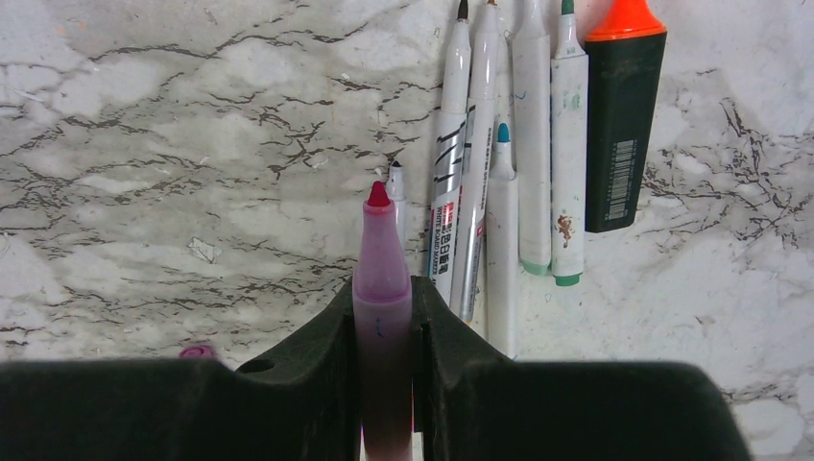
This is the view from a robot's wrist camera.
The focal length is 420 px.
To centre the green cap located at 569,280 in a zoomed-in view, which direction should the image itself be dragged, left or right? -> left
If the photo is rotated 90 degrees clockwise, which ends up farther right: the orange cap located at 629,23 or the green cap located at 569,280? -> the orange cap
